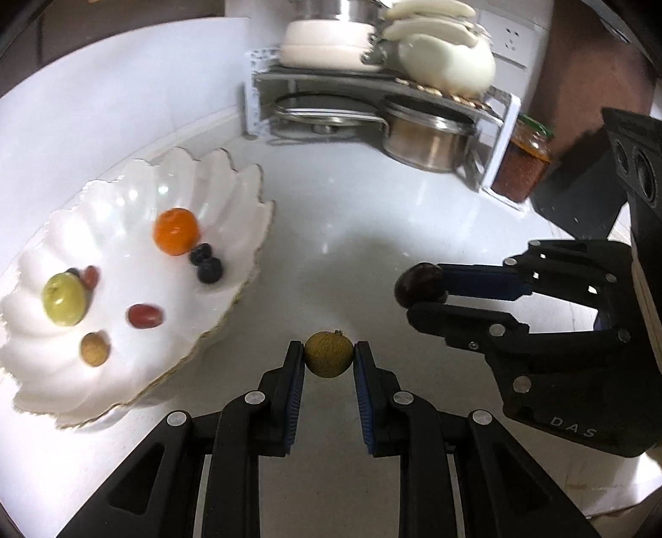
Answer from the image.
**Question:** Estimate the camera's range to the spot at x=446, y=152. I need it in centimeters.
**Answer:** It's about 35.0 centimeters away.

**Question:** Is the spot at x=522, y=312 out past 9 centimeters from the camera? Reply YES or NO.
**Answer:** YES

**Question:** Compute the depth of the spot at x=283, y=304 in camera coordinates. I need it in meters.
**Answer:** About 0.197 meters from the camera.

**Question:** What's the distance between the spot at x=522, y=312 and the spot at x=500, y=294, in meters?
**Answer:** roughly 0.134 meters

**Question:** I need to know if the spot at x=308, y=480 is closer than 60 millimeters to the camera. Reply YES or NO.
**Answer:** NO

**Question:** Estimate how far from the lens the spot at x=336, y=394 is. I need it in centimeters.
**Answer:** It's 15.4 centimeters away.

